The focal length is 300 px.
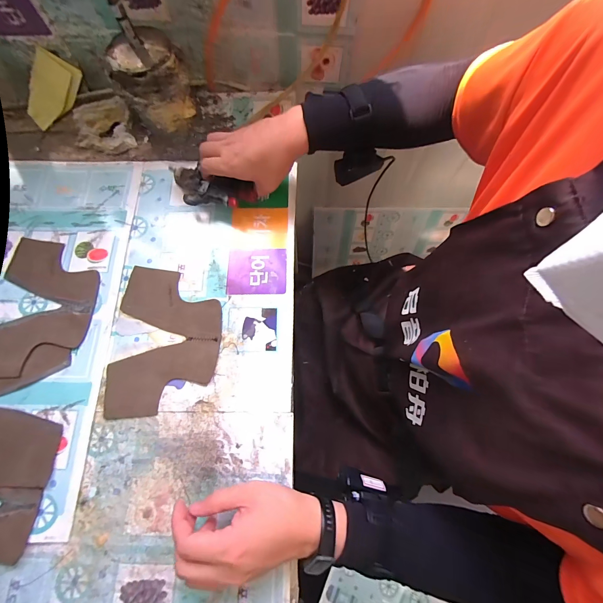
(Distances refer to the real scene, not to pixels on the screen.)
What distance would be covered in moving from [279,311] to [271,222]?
0.146 meters

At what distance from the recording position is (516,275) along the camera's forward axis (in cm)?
22.2

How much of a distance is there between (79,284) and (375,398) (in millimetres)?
482

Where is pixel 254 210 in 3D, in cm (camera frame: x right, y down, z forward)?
(-7.3, -14.2, 47.2)

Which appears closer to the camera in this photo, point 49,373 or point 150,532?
point 150,532

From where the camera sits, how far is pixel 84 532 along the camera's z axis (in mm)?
357

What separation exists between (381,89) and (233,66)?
0.965ft

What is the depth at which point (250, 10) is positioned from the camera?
1.423ft

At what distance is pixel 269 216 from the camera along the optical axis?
0.471 m

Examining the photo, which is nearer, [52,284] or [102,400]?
[102,400]

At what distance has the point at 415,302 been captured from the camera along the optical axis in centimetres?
36.6

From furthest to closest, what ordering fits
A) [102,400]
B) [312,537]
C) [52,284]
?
[52,284] → [102,400] → [312,537]

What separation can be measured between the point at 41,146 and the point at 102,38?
0.205 meters

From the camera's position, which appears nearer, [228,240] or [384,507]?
[384,507]

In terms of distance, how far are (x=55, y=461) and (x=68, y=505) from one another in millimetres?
54

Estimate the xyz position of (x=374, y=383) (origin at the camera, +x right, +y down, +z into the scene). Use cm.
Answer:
(11.7, 13.1, 48.3)

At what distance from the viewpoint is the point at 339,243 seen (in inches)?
40.07

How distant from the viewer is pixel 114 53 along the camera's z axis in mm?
402

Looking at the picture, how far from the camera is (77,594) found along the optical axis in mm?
339

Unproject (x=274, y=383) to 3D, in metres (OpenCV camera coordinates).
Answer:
(-0.036, 0.107, 0.397)

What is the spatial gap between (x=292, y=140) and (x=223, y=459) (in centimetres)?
40.6

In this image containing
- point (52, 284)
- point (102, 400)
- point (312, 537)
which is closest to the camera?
point (312, 537)

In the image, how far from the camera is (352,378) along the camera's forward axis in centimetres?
54.1
